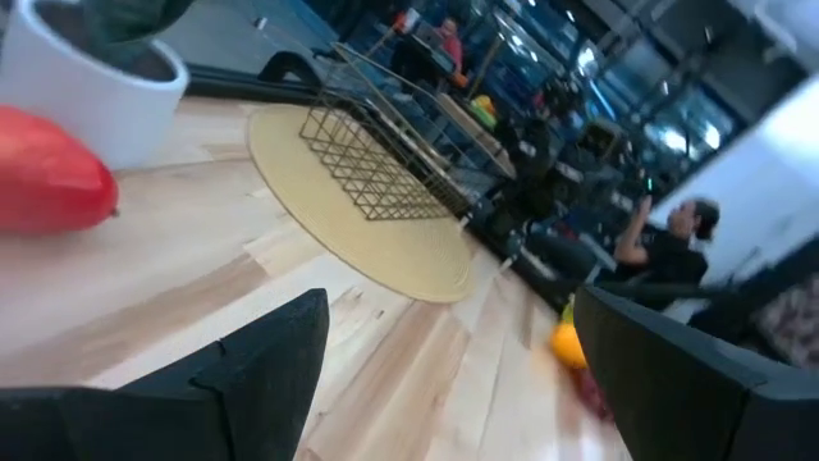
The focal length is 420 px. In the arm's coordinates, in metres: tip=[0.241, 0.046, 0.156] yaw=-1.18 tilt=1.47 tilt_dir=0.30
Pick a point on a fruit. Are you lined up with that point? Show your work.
Fruit: at (58, 185)
Spot straight below the gripper: below the image
Error right in the image ≈ -0.139 m
Error up in the image ≈ 0.107 m
Image right, in the arm's axes = (cos(yaw), sin(yaw)) = (cos(-1.18), sin(-1.18)) = (0.381, -0.925)
Image up, in the arm's axes = (-sin(yaw), cos(yaw)) = (0.925, 0.381)
Move = error right × image right + error up × image up = -0.139 × (0.381, -0.925) + 0.107 × (0.925, 0.381) = (0.046, 0.169) m
Goal = tip + move = (0.241, 0.046) + (0.046, 0.169) = (0.287, 0.215) m
Distance to move = √(0.046² + 0.169²) = 0.175 m
Lined up (within 0.02 m)? 0.175 ≥ 0.02, so no
